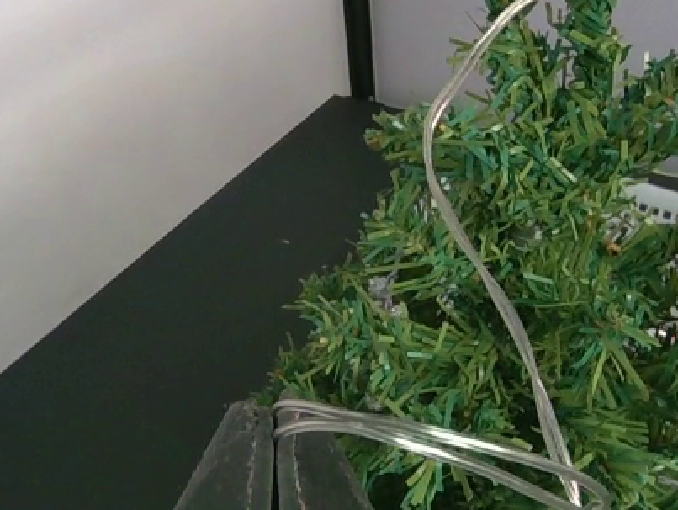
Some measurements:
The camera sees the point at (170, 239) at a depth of 0.803m.
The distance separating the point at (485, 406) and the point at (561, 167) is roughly 0.084m.
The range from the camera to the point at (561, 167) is 0.204m.
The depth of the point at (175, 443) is 0.599m.
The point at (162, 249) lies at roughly 0.791m from the camera.
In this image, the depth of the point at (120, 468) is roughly 0.584m.
